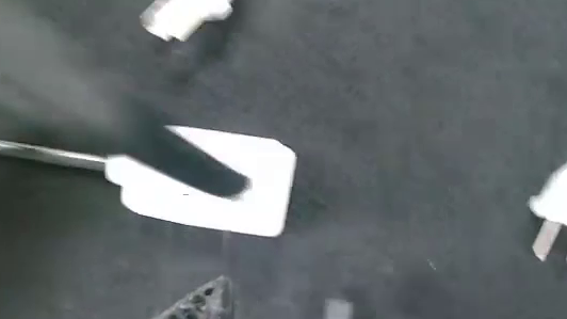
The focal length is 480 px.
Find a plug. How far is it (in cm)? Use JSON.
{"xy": [187, 3], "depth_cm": 15.1}
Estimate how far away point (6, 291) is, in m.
0.17
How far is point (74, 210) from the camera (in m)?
0.17
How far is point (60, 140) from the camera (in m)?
0.17
